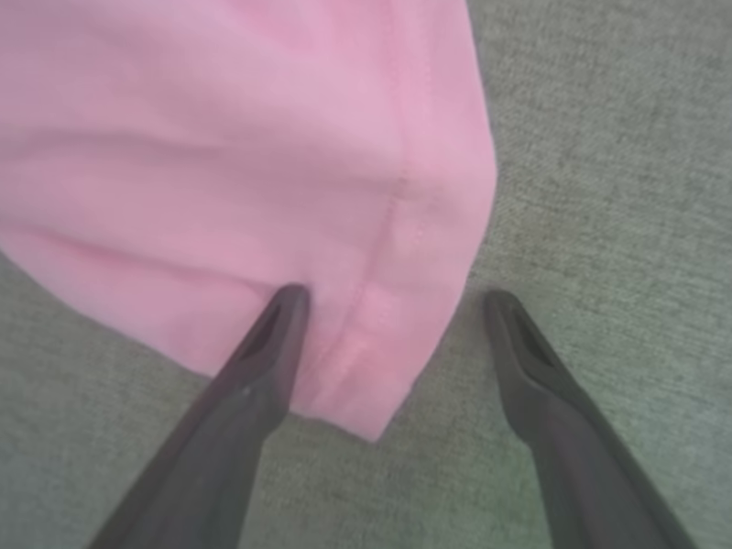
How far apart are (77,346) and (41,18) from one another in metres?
0.076

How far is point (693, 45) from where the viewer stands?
0.282ft

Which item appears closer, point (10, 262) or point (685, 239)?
point (685, 239)

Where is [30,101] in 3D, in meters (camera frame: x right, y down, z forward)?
(-0.077, -0.040, 0.102)

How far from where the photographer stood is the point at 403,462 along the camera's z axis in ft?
0.324

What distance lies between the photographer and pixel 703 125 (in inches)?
3.39

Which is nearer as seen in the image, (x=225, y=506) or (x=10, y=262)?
(x=225, y=506)

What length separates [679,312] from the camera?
0.087 m

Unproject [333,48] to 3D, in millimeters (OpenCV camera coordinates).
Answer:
(-7, -47, 92)

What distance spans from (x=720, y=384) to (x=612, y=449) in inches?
1.56

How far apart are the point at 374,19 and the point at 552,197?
0.170 feet

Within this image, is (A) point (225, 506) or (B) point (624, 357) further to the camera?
(B) point (624, 357)

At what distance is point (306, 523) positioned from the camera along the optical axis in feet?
0.337

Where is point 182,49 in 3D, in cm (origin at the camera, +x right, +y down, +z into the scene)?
(-3.8, -4.7, 9.4)

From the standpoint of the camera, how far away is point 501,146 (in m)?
0.092

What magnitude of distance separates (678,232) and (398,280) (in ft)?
0.185

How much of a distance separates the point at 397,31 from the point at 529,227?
1.91 inches

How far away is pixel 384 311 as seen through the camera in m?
0.099

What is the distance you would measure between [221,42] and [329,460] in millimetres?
92

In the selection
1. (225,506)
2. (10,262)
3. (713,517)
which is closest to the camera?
(225,506)

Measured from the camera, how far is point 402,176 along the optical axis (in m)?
0.091

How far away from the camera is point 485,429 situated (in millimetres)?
96

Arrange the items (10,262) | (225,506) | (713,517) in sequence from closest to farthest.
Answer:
1. (225,506)
2. (713,517)
3. (10,262)
